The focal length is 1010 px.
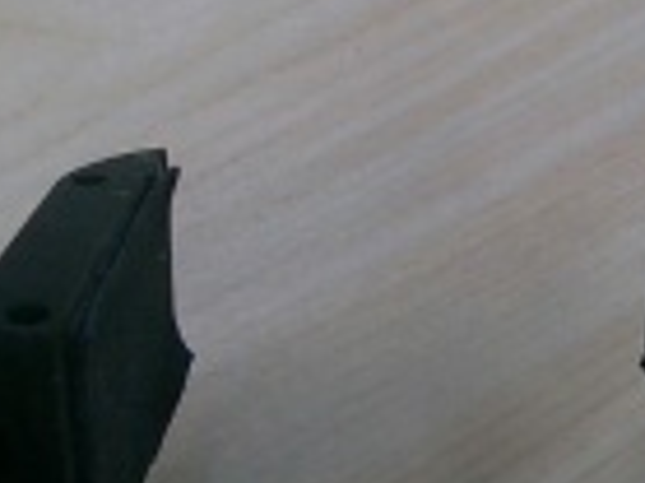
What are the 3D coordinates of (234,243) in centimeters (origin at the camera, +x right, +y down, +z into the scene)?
(-1.1, 0.0, 12.9)

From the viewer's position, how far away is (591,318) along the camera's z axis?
13.0 cm

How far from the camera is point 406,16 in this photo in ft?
0.495

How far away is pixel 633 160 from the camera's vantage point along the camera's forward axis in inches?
5.65

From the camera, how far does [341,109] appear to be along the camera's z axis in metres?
0.141

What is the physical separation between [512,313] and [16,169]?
0.066m

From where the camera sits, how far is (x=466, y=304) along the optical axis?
0.424 ft

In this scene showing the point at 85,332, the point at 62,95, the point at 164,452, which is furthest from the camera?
the point at 62,95

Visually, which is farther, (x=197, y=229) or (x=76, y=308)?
(x=197, y=229)

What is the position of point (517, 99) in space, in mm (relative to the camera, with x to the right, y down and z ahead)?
(28, -21, 146)

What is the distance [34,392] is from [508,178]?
0.270 feet

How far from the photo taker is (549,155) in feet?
0.466

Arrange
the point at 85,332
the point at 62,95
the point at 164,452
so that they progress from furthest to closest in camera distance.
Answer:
the point at 62,95
the point at 164,452
the point at 85,332

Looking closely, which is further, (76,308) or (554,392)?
(554,392)

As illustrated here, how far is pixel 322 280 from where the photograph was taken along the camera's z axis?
128 mm

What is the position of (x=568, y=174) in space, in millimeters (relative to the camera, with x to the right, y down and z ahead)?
(35, -9, 141)

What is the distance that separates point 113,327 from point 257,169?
0.182ft

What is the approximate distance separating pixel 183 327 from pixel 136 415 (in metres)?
0.035

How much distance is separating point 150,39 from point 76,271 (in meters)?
0.068

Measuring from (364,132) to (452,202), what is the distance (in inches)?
0.62

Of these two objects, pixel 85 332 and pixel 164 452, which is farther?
pixel 164 452

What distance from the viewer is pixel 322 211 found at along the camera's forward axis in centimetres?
13.3

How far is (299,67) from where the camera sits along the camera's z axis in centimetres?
14.4
